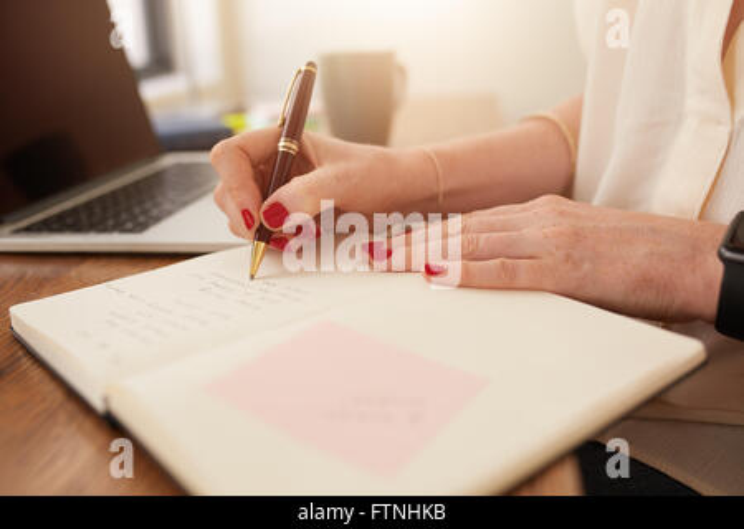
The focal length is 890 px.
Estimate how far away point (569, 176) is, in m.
0.660
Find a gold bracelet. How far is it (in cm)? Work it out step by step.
Pixel: (438, 177)
Endpoints: (430, 149), (443, 205)
Span in pixels = √((443 − 430)² + (205 − 149)²) = 57 px
Actual span ≈ 3.8 cm
Depth = focal length × actual span ÷ span in pixels = 890 × 3.8 ÷ 57 = 59.3 cm
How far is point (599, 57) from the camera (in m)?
0.623
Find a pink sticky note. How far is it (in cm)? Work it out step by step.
Pixel: (351, 395)
Endpoints: (209, 386), (460, 409)
Span in pixels = √((460 − 209)² + (409 − 386)²) = 252 px
Actual span ≈ 9.7 cm
Depth = focal length × actual span ÷ span in pixels = 890 × 9.7 ÷ 252 = 34.3 cm
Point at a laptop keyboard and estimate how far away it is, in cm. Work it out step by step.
Pixel: (134, 204)
Endpoints: (17, 232), (214, 177)
Span in pixels = √((214 − 17)² + (232 − 177)²) = 205 px
Actual span ≈ 14.7 cm
Depth = focal length × actual span ÷ span in pixels = 890 × 14.7 ÷ 205 = 63.8 cm
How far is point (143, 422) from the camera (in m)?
0.336
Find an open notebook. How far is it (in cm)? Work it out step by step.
Pixel: (348, 377)
Endpoints: (20, 338), (700, 362)
Span in pixels = √((700 − 20)² + (362 − 338)²) = 680 px
Actual span ≈ 27.0 cm
Depth = focal length × actual span ÷ span in pixels = 890 × 27.0 ÷ 680 = 35.3 cm
